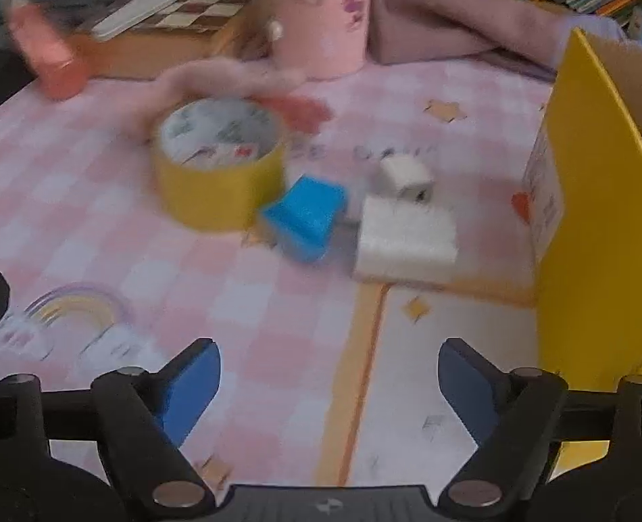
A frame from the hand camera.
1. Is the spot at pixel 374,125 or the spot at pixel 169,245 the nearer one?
The spot at pixel 169,245.
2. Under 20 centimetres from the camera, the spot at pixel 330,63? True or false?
False.
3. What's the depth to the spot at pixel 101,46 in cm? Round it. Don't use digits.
Thirty-eight centimetres.
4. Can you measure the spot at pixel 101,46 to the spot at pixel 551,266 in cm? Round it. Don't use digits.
Thirty-nine centimetres.
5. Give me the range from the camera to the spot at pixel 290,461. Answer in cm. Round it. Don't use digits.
Twenty centimetres.
